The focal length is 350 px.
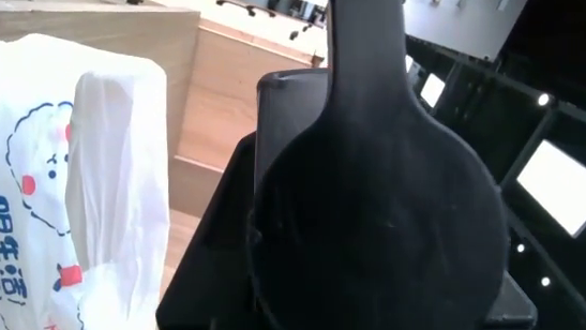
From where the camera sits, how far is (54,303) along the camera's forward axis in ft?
0.955

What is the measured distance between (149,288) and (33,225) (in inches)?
8.67

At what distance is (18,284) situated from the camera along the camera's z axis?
28.7cm

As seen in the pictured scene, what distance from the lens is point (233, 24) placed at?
0.784 metres

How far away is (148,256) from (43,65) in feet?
0.898

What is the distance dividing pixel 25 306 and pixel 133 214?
15.0 cm

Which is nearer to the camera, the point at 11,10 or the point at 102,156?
the point at 11,10

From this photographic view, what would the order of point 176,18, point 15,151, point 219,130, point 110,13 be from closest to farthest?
point 15,151 → point 110,13 → point 176,18 → point 219,130

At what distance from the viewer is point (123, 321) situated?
0.424 metres

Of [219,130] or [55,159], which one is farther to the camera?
[219,130]

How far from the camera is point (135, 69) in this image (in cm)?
34.8

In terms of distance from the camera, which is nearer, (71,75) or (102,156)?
(71,75)

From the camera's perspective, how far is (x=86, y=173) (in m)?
0.411

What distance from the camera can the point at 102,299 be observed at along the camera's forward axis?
0.428 m

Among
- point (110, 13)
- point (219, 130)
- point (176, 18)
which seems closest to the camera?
point (110, 13)

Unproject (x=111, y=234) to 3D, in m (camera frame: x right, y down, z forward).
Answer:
(-0.229, 0.087, 0.438)

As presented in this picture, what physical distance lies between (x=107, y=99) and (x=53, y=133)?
14.0cm

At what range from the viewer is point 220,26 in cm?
71.3

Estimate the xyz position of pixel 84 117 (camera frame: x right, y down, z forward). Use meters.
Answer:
(-0.233, -0.053, 0.385)

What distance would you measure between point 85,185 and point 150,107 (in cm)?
13.4

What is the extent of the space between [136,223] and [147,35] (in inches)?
10.50

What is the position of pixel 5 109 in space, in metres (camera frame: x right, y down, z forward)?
(-0.205, -0.039, 0.244)

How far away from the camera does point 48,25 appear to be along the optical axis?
1.027 ft
